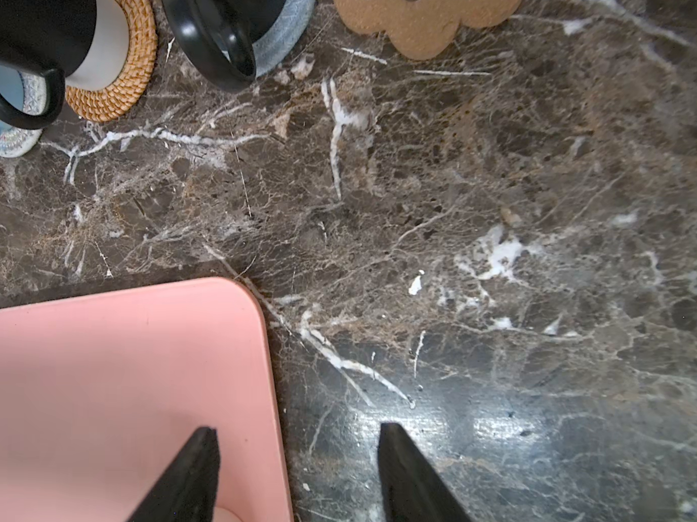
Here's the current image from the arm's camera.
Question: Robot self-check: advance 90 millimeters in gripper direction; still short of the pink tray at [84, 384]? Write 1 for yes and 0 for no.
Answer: 1

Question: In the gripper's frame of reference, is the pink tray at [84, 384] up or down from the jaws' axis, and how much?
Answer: Move the gripper 14.4 centimeters down.

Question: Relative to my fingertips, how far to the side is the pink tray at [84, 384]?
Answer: Looks like 18.5 centimeters to the left.

